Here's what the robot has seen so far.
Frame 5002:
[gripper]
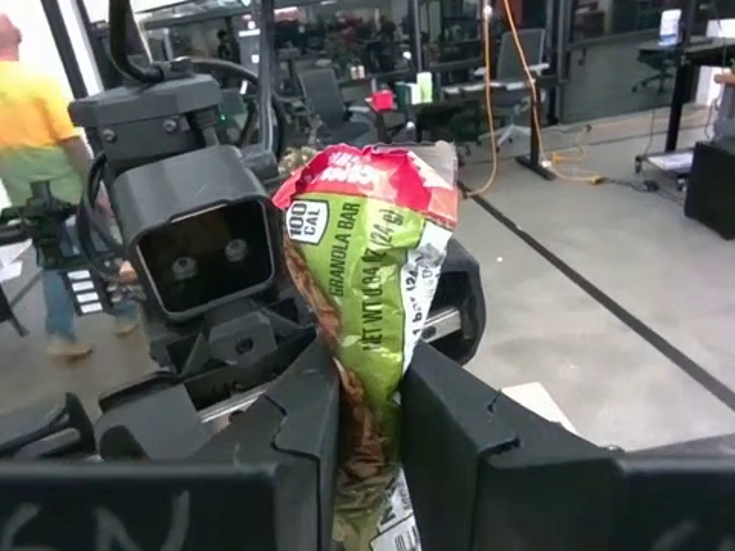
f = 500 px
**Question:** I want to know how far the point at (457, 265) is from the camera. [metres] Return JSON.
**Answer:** {"answer_m": 0.19}

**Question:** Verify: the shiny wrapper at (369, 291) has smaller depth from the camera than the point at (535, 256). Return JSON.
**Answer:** {"answer": true}

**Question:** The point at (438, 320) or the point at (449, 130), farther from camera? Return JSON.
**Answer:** {"answer": "point at (449, 130)"}

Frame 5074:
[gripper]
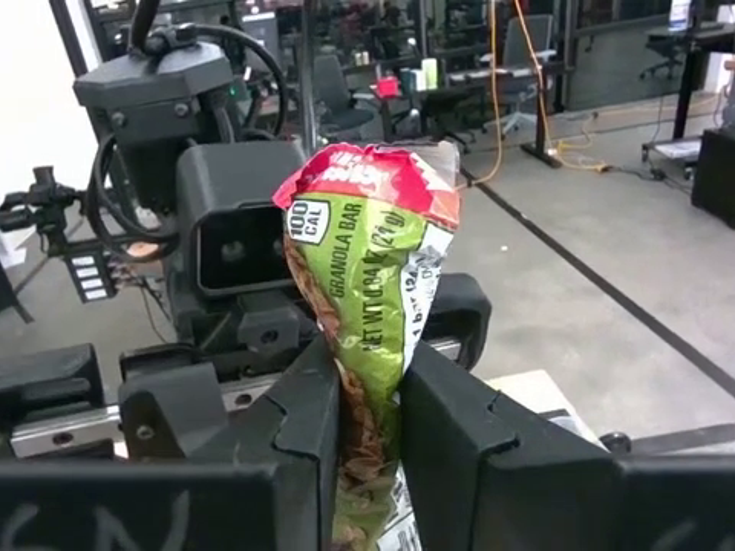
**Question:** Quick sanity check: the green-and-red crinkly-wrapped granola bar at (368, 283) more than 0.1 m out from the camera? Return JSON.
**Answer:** {"answer": false}

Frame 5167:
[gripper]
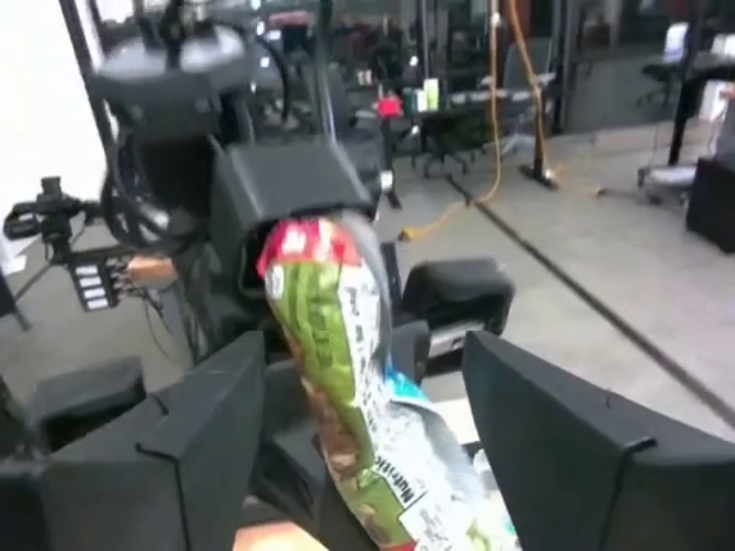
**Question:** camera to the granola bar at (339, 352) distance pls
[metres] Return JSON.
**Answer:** {"answer_m": 0.12}

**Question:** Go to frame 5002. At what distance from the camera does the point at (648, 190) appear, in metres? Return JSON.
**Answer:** {"answer_m": 3.98}

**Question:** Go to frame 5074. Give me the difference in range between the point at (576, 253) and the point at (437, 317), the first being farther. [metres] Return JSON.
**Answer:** {"answer_m": 2.84}

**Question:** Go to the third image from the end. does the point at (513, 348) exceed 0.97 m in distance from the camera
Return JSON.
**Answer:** {"answer": true}

